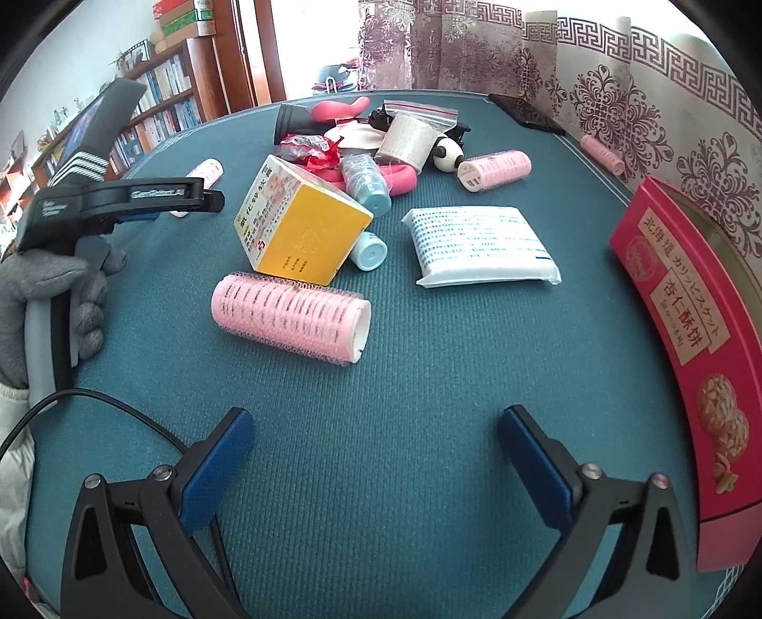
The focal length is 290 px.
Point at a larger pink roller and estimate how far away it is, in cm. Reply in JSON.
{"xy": [291, 312], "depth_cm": 11.1}
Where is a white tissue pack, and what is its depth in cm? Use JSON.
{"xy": [481, 245], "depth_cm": 13.7}
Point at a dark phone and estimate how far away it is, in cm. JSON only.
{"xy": [524, 114], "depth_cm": 31.6}
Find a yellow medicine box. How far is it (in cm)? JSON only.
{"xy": [300, 234], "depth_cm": 11.7}
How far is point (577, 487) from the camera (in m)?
0.06
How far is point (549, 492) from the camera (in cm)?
6.4
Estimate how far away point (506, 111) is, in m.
0.33
